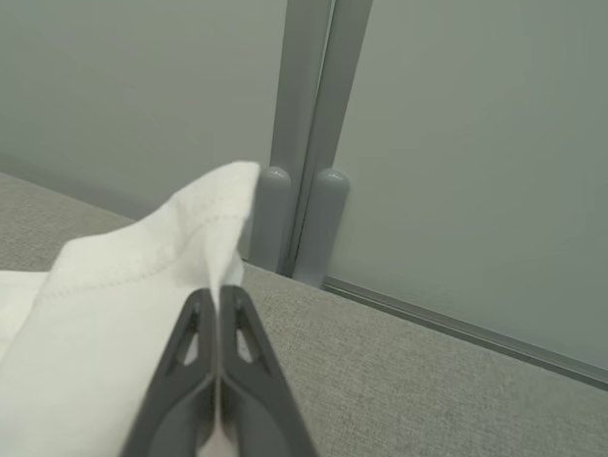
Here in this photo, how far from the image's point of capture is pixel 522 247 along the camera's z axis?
528mm

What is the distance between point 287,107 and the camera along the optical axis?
49.7 centimetres

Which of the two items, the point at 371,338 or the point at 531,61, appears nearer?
the point at 371,338

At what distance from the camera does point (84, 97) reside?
0.55m

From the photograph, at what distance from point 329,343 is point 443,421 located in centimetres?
5.5

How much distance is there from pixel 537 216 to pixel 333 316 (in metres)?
0.33

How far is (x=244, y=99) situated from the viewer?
499mm

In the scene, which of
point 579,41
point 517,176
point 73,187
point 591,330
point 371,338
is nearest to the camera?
point 371,338

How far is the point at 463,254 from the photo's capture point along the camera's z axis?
0.55m

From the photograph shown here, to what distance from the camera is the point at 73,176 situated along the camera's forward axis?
2.077 feet

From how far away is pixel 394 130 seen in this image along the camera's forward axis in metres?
0.49

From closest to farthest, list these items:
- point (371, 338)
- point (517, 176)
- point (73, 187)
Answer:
point (371, 338)
point (517, 176)
point (73, 187)

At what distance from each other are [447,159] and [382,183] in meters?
0.07

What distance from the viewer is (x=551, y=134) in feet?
1.50

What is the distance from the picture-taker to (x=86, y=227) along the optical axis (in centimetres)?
25.5

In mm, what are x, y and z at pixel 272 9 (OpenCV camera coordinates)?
(-28, -192, 442)

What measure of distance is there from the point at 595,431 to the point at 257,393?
0.21 m

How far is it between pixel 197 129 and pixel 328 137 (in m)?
0.14

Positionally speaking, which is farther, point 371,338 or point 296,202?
point 296,202

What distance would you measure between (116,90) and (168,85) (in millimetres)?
71

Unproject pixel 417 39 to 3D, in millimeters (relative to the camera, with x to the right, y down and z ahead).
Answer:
(92, -156, 440)

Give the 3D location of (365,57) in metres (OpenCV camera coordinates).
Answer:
(0.053, -0.151, 0.460)

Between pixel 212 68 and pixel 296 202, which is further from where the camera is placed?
pixel 296 202
